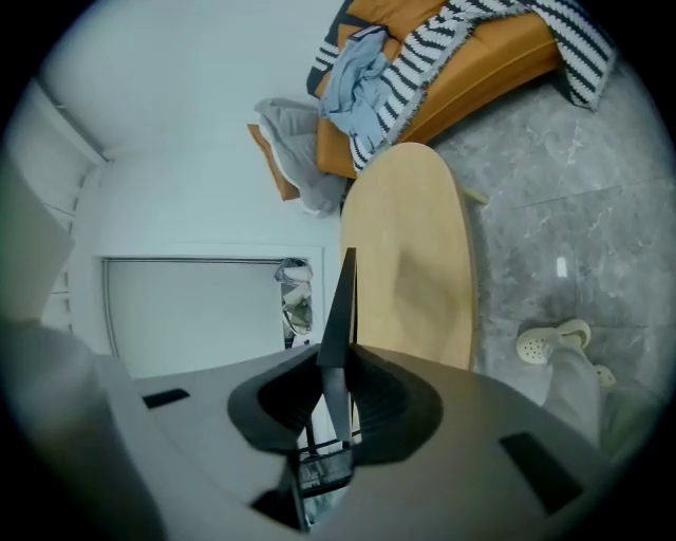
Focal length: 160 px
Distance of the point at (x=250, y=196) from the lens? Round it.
~44 inches
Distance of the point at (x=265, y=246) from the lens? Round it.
~46 inches
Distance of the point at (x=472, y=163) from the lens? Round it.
~19 inches
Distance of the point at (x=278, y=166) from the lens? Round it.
~27 inches
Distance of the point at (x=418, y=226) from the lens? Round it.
~12 inches
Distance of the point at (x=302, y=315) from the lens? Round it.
~52 inches
